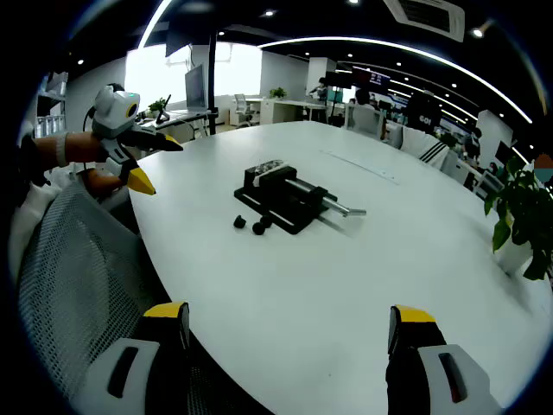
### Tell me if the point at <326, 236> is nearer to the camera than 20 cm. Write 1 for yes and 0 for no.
0

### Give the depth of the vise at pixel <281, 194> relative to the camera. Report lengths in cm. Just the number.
30.4

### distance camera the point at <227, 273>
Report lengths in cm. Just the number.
20.7

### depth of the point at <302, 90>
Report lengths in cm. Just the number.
512.1

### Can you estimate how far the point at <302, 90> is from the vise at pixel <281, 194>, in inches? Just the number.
259.2

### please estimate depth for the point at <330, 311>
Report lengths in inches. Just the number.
7.0

